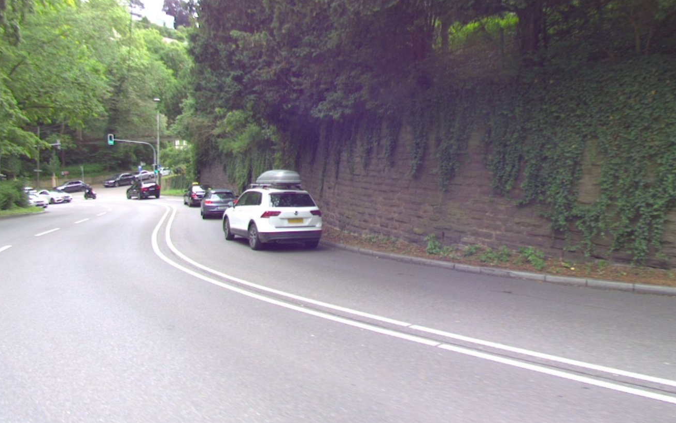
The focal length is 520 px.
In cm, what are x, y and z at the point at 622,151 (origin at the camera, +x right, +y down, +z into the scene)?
(493, -101, 884)

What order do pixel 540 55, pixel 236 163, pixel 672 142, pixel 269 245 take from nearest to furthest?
pixel 672 142 < pixel 540 55 < pixel 269 245 < pixel 236 163

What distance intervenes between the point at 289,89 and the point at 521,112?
807cm

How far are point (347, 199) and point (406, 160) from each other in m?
3.13

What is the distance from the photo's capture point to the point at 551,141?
9770 mm

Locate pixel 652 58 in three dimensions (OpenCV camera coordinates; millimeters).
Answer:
(5360, -2528, 8587)

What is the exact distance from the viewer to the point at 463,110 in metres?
11.3

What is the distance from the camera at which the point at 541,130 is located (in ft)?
32.4

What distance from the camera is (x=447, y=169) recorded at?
37.9 ft

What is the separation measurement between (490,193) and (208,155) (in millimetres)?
40914

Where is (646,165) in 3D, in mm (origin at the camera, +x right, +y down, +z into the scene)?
(5130, -739, 8510)

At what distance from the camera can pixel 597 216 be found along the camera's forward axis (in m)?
9.00

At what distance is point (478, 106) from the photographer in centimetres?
1115

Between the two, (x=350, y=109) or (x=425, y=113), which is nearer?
(x=425, y=113)

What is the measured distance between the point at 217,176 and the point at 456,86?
3795cm

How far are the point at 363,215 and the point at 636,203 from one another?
734 centimetres

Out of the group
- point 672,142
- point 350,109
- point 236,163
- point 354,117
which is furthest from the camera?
point 236,163

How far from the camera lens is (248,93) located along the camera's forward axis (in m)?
16.5

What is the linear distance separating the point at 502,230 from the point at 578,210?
168 cm

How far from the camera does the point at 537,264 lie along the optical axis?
9578 mm

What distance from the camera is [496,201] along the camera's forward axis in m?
10.7

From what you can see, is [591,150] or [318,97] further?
[318,97]

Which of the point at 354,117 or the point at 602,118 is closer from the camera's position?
the point at 602,118
